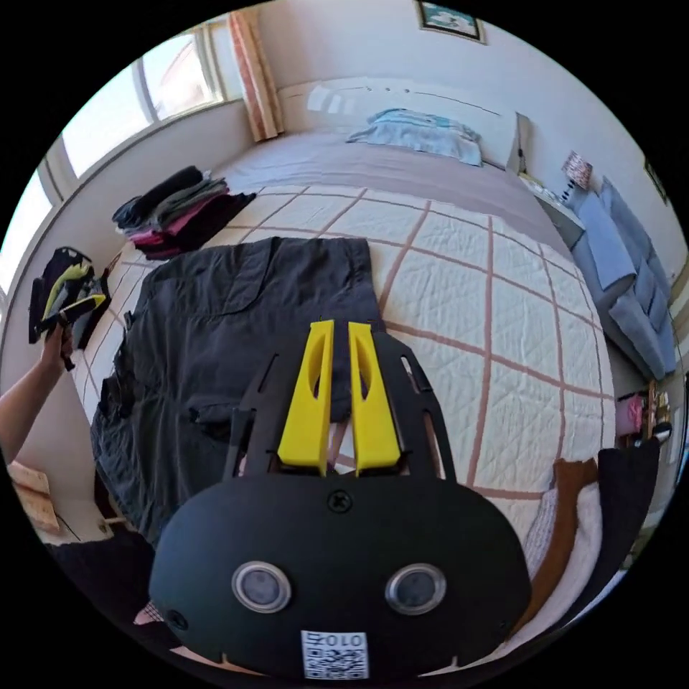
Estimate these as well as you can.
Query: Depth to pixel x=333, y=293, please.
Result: approximately 34.8 cm
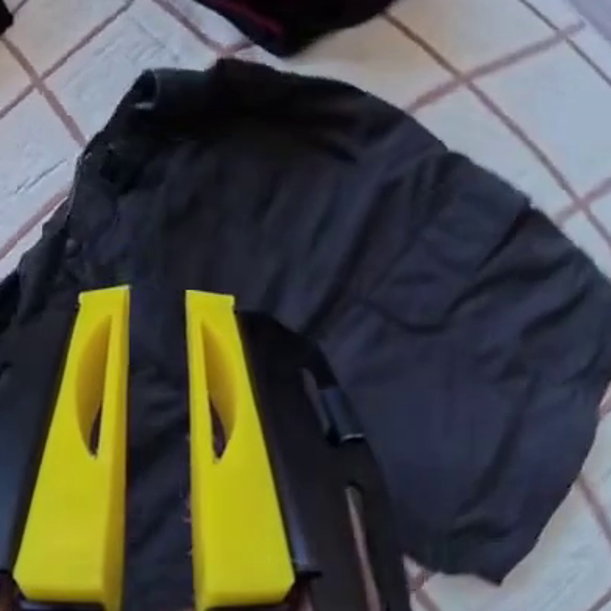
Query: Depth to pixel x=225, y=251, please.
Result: approximately 39.7 cm
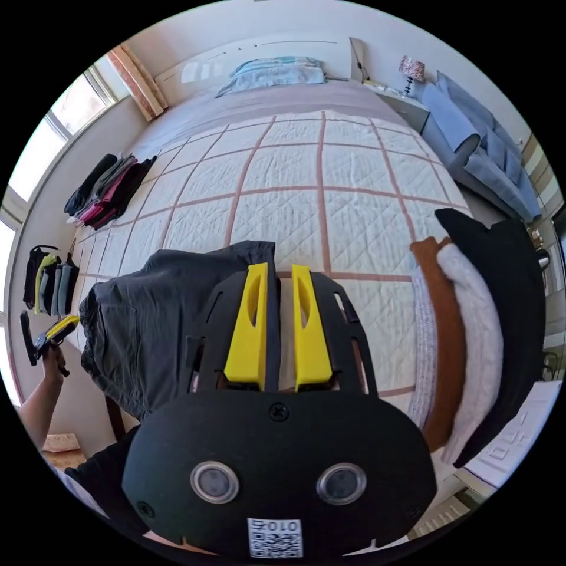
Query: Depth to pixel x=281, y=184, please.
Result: approximately 36.1 cm
